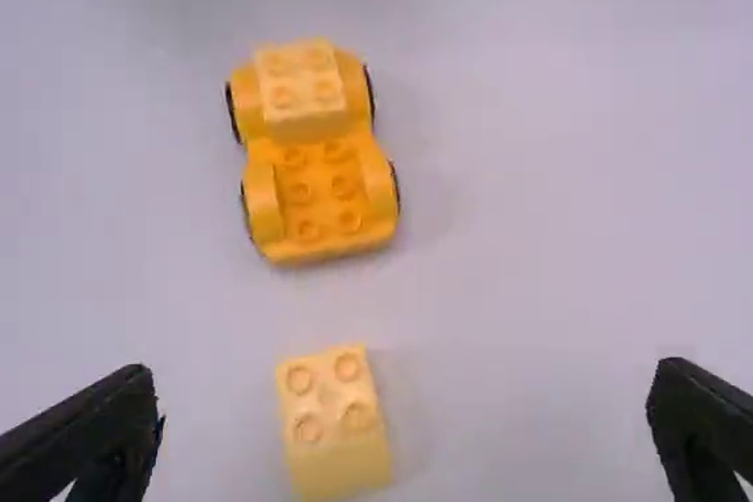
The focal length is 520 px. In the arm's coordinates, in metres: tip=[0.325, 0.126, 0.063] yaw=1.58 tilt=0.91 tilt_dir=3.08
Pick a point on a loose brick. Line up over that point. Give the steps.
Loose brick: pixel (331, 424)
Where the gripper would land: (385, 420)
Offset right in the image ≈ -0.018 m
Offset up in the image ≈ -0.001 m
Image right, in the arm's axes = (cos(yaw), sin(yaw)) = (cos(1.58), sin(1.58)) = (-0.009, 1.000)
Image up, in the arm's axes = (-sin(yaw), cos(yaw)) = (-1.000, -0.009)
Move = offset right * image right + offset up * image up = -0.018 * (-0.009, 1.000) + (-0.001) * (-1.000, -0.009) = (0.001, -0.018) m
Target = tip + move = (0.325, 0.126) + (0.001, -0.018) = (0.326, 0.108) m
Distance to move = sqrt(0.001^2 + (-0.018)^2) = 0.018 m
Lined up before moving (within 0.02 m)? 0.018 < 0.02, so yes
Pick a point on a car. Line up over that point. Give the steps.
Car: pixel (320, 196)
Where the gripper would land: (385, 420)
Offset right in the image ≈ -0.025 m
Offset up in the image ≈ 0.079 m
Image right, in the arm's axes = (cos(yaw), sin(yaw)) = (cos(1.58), sin(1.58)) = (-0.009, 1.000)
Image up, in the arm's axes = (-sin(yaw), cos(yaw)) = (-1.000, -0.009)
Move = offset right * image right + offset up * image up = -0.025 * (-0.009, 1.000) + 0.079 * (-1.000, -0.009) = (-0.079, -0.026) m
Target = tip + move = (0.325, 0.126) + (-0.079, -0.026) = (0.246, 0.100) m
Distance to move = sqrt((-0.079)^2 + (-0.026)^2) = 0.083 m
Lined up before moving (within 0.02 m)? 0.083 >= 0.02, so no
